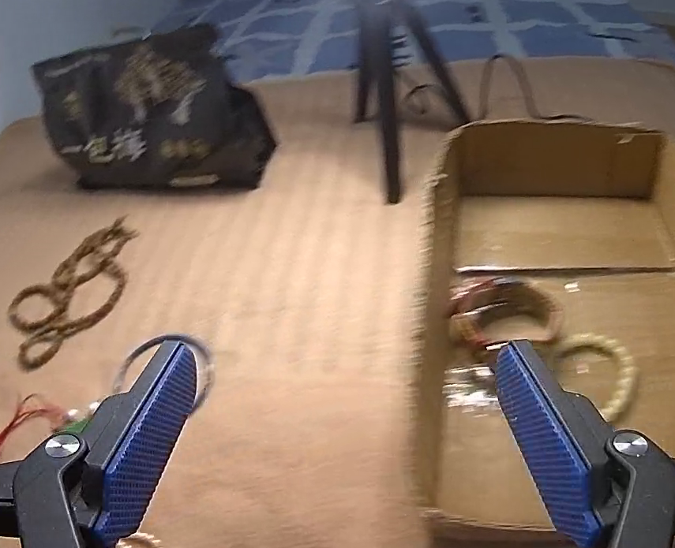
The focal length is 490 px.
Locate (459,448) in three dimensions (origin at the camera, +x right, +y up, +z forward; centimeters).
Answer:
(6.0, -8.9, 22.9)

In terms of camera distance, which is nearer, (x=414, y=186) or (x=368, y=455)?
(x=368, y=455)

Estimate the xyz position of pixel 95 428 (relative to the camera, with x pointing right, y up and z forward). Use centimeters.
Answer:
(-4.6, -3.1, 8.2)

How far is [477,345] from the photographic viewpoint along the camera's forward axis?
0.24 m

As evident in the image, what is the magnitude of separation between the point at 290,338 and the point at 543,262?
6.67 inches

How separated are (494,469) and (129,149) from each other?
1.314 feet

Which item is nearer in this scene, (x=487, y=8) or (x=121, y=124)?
(x=121, y=124)

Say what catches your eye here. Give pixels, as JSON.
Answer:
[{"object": "cream bead ring", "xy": [601, 372]}]

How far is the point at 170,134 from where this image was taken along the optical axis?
1.305 ft

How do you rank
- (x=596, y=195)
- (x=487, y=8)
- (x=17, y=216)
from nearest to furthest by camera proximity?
(x=596, y=195) < (x=17, y=216) < (x=487, y=8)

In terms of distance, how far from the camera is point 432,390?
0.22m

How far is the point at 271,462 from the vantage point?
248 millimetres

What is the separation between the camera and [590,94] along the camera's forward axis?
43.4 centimetres

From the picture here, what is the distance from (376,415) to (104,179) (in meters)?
0.37

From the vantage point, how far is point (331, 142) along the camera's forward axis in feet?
1.47

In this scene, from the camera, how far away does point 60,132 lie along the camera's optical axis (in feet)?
1.40

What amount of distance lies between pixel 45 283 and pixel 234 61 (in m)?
0.44

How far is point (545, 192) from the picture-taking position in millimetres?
335
